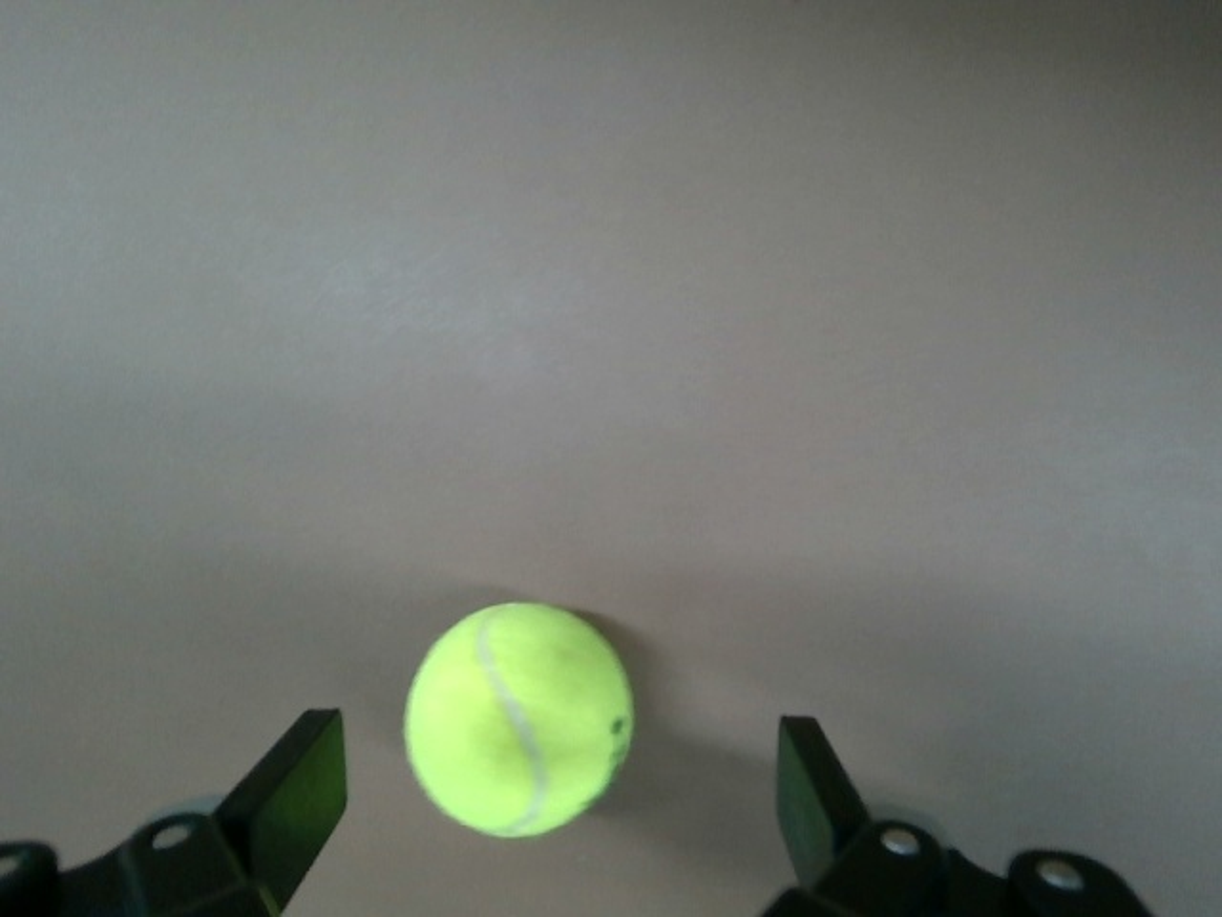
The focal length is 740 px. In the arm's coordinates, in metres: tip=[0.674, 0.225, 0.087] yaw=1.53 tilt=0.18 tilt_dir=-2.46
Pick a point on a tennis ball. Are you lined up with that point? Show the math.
Tennis ball: at (520, 698)
Where the gripper would land: (592, 681)
Gap right in the picture ≈ -0.017 m
Gap up in the picture ≈ -0.001 m
Picture right, in the arm's axes = (cos(yaw), sin(yaw)) = (cos(1.53), sin(1.53)) = (0.041, 0.999)
Picture up, in the arm's axes = (-sin(yaw), cos(yaw)) = (-0.999, 0.041)
Move = gap right * picture right + gap up * picture up = -0.017 * (0.041, 0.999) + (-0.001) * (-0.999, 0.041) = (0.000, -0.017) m
New position = tip + move = (0.674, 0.225) + (0.000, -0.017) = (0.674, 0.208) m
Distance to move = sqrt(0.000^2 + (-0.017)^2) = 0.017 m
Lined up (within 0.02 m)? 0.017 < 0.02, so yes
